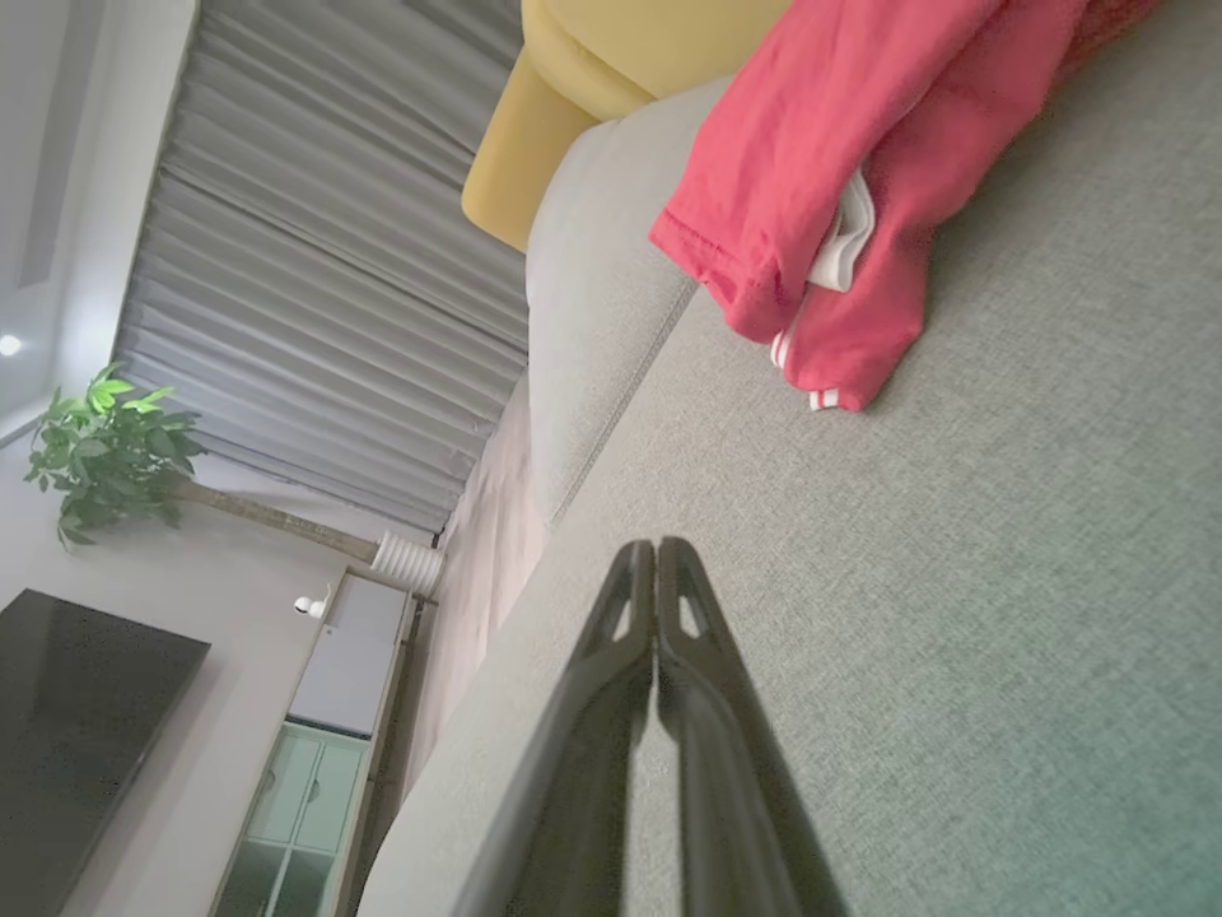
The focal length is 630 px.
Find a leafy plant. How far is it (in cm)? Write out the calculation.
Pixel: (110, 447)
Opposite edges: (57, 490), (196, 416)
Apparent size = sqrt((196 - 57)^2 + (490 - 416)^2) = 157 px
True size ≈ 68.9 cm
Distance from the camera = focal length * true size / apparent size = 630 * 68.9 / 157 = 276.5 cm
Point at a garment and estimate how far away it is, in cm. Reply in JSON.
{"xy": [839, 190], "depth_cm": 18.6}
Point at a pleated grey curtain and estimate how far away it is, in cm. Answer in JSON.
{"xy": [317, 293], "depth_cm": 346.2}
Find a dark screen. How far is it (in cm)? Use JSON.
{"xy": [0, 752], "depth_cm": 192.1}
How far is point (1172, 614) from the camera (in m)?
0.117
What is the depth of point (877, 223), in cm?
18.9
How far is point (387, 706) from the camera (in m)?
2.578
